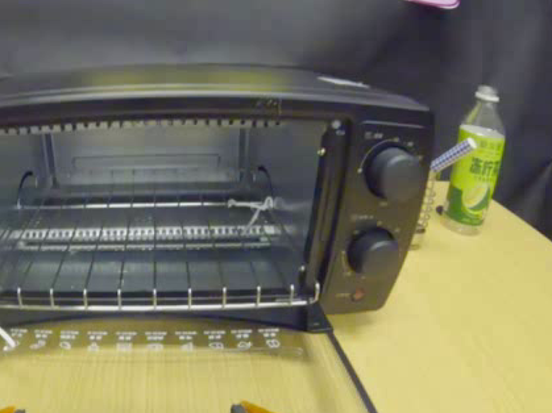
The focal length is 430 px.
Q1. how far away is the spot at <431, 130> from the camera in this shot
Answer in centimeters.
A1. About 26.3 cm

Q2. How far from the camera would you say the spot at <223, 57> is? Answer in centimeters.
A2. About 65.3 cm

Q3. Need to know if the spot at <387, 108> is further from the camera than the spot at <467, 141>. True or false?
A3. False

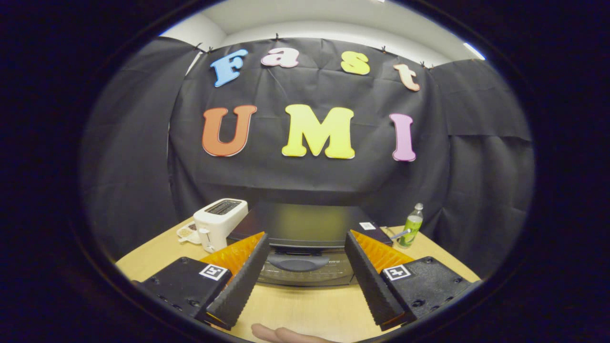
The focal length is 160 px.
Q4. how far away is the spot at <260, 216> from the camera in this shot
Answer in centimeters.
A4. About 34.6 cm

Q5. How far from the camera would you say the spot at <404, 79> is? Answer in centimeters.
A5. About 72.7 cm

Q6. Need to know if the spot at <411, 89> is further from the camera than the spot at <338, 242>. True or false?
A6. True

